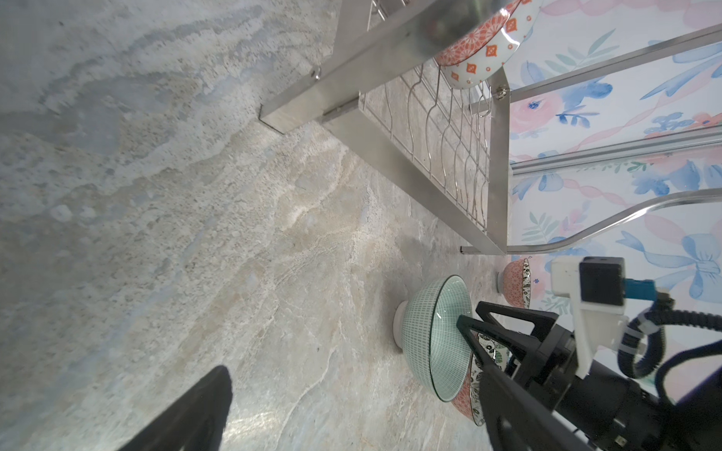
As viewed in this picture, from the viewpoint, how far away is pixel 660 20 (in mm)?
437

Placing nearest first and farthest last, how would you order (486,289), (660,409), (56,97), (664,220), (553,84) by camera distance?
1. (56,97)
2. (660,409)
3. (553,84)
4. (486,289)
5. (664,220)

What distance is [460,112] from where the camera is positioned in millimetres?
472

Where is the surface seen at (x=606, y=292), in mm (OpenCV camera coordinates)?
(191, 49, 201)

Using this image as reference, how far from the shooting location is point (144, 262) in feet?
0.40

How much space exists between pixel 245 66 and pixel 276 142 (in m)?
0.05

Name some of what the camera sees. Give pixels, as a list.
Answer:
- pale green bowl [431, 333]

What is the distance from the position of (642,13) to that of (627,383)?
1.795 ft

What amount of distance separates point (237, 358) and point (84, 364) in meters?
0.07

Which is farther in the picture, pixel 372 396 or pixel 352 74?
pixel 372 396

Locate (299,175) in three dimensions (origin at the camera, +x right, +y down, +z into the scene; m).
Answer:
(-0.047, -0.035, 0.194)

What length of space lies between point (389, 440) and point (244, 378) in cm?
19.5

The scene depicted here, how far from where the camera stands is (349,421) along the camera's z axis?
0.22 metres

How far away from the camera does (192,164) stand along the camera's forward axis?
141 millimetres

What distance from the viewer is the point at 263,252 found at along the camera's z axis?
0.556 feet

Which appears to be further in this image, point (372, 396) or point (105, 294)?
point (372, 396)

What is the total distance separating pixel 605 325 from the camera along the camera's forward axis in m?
0.21

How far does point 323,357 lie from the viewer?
0.672ft
